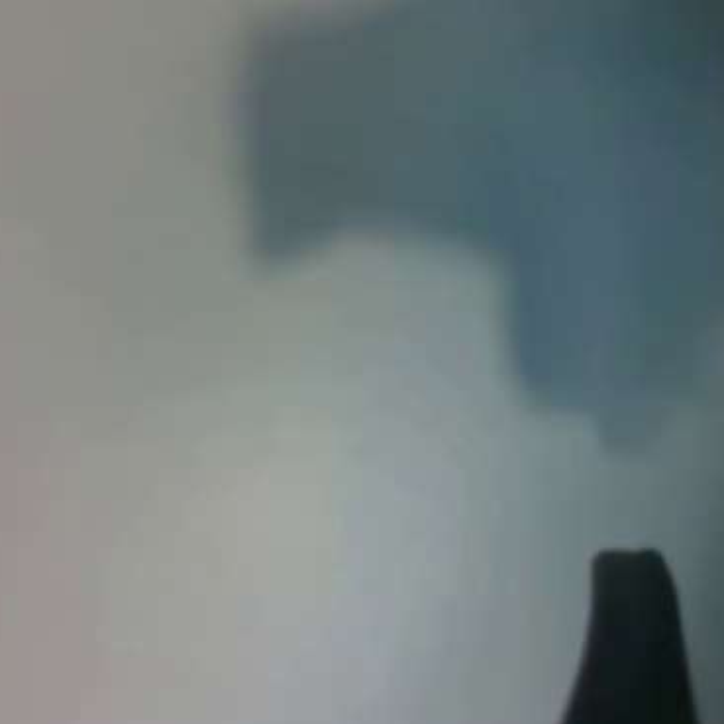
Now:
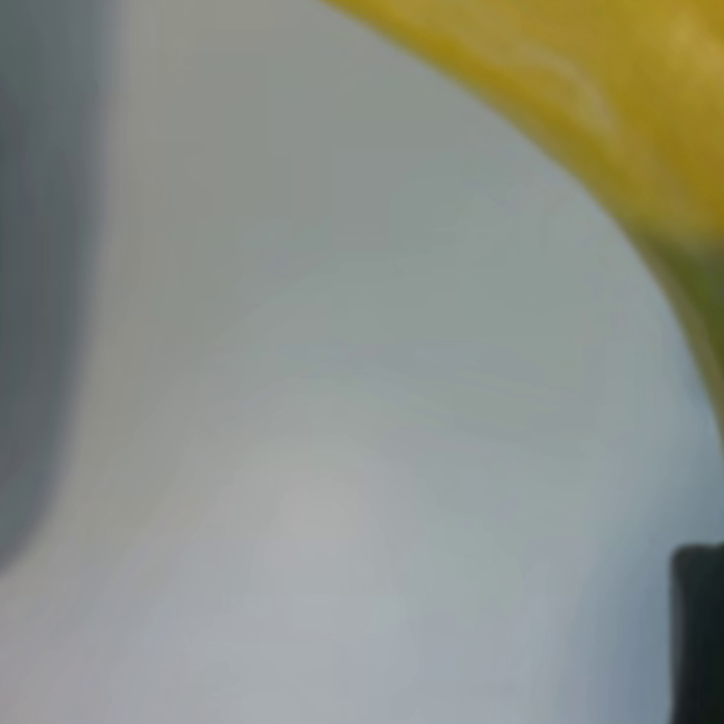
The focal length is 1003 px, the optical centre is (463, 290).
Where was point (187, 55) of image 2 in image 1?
out of view
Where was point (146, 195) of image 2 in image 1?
out of view
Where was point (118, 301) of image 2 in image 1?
out of view
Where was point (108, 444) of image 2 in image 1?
out of view
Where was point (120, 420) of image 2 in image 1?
out of view
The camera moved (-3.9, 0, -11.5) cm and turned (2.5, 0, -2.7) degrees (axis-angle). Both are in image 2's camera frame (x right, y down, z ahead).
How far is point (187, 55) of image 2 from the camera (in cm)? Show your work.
In image 1: out of view, so can't triangulate
Depth by eye ~ 27.5 cm
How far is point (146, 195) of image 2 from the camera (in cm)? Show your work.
In image 1: out of view, so can't triangulate
Depth by eye ~ 27.9 cm
